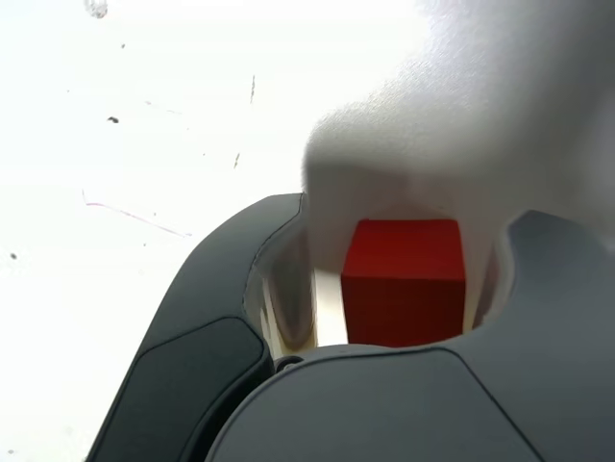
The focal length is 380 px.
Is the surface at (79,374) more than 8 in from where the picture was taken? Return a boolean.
true
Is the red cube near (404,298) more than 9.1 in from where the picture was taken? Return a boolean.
false
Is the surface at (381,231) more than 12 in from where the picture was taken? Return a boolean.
false
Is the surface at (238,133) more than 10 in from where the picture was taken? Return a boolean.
false
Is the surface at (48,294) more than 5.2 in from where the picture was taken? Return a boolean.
true
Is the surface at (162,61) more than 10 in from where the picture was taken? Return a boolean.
false
